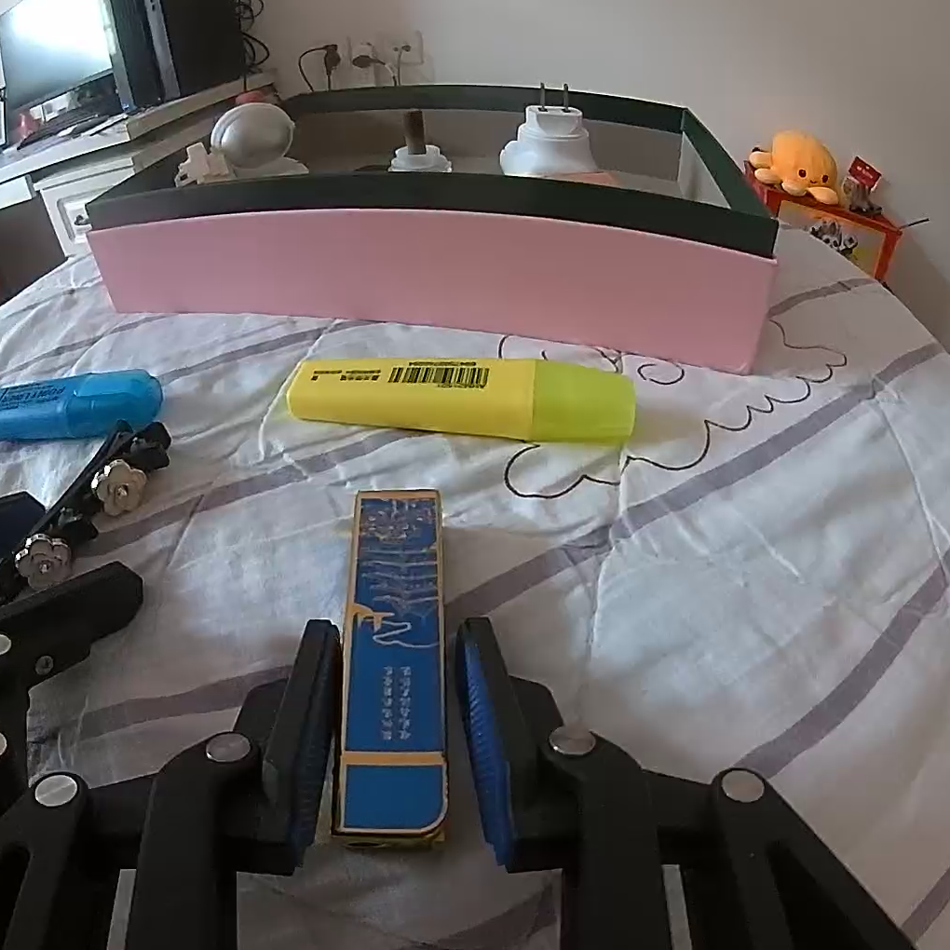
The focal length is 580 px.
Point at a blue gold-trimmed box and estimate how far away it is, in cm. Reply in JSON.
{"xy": [391, 729], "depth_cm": 9.4}
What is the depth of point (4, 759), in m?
0.068
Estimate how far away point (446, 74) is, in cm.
101.7
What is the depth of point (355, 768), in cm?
8.8
